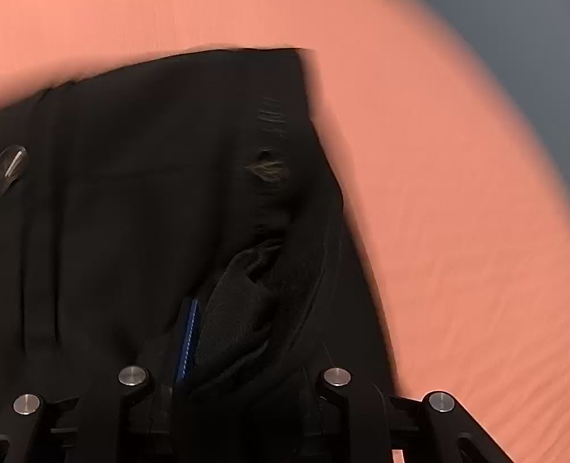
Input: How far is the spot at <522, 208> from where the picture was taken (cm)? Return JSON.
Output: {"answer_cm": 31.5}
Input: Pick the farther one: the spot at <444, 88> or the spot at <181, 5>. Return JSON.
Output: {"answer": "spot at <444, 88>"}
Input: What's the z-distance of the spot at <77, 339> from the camera (cm)? Return JSON.
Output: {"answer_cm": 12.6}
Input: Quick one: depth of the spot at <439, 82> (cm)? Return JSON.
Output: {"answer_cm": 38.7}
